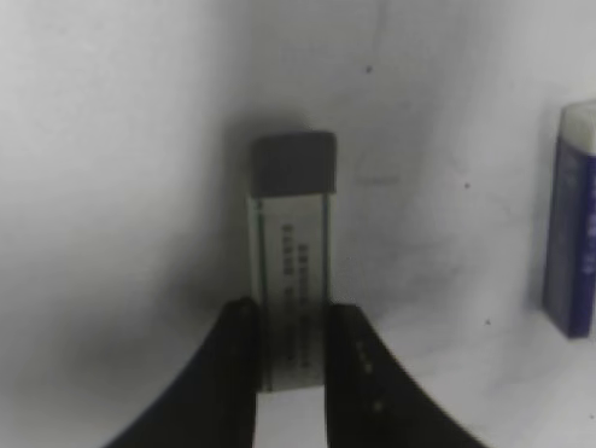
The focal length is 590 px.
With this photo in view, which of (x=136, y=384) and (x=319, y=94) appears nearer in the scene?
(x=319, y=94)

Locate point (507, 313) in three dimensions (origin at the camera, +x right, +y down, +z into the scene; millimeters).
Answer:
(47, 20, 136)

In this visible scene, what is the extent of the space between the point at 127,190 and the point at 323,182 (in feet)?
0.12

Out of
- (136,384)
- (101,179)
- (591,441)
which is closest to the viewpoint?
(101,179)

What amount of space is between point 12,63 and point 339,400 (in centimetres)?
7.7

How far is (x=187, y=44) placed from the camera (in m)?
0.10

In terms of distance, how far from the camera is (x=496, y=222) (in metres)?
0.12

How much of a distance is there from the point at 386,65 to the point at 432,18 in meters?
0.01

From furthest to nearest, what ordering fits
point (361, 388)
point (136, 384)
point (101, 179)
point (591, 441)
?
point (591, 441) → point (136, 384) → point (101, 179) → point (361, 388)

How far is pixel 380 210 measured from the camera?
119 millimetres

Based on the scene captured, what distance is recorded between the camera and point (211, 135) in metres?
0.11

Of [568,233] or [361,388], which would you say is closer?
[361,388]

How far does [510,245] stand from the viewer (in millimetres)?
127

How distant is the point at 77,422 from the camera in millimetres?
136

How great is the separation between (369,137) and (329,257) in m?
0.02

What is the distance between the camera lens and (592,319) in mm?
126

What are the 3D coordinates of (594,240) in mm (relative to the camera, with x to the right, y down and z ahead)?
(56, 3, 116)

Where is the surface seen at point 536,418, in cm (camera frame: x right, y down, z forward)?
(5.9, 4.8, 15.4)

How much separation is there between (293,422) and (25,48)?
0.328ft

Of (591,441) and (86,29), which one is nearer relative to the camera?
(86,29)

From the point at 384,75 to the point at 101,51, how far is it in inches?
1.94

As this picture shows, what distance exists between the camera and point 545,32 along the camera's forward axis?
10.6cm

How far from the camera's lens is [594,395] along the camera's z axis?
0.500 ft
